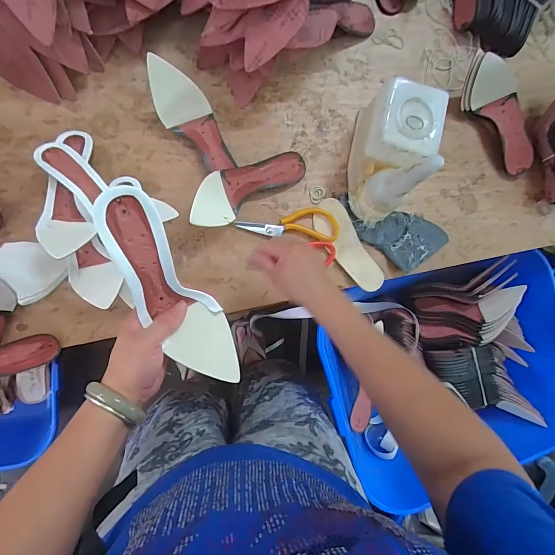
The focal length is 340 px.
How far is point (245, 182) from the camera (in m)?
0.540
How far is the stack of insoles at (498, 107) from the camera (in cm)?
63.1
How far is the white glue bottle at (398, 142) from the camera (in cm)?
55.7
